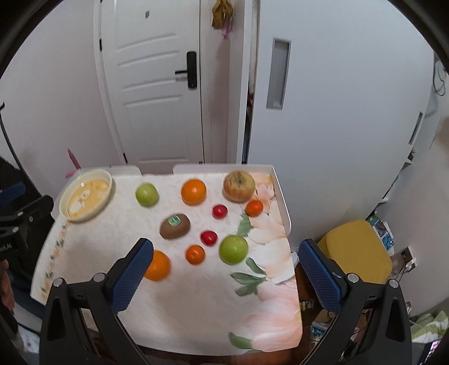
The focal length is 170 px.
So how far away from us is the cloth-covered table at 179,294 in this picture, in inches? Close to 9.9 inches.
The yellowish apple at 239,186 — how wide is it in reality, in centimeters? Around 7.2 centimeters, I'd say.
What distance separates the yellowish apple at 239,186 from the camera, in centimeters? Approximately 37.1 centimeters.
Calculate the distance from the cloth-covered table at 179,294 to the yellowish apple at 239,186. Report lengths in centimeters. Best guess: 24.9 centimeters.
